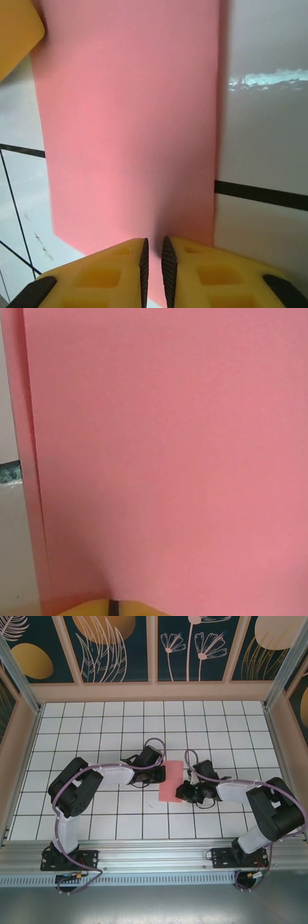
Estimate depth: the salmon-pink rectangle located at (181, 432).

I'd say 105 mm.

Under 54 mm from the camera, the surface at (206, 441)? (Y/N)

N.

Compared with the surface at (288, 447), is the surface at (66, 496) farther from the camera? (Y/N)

N.

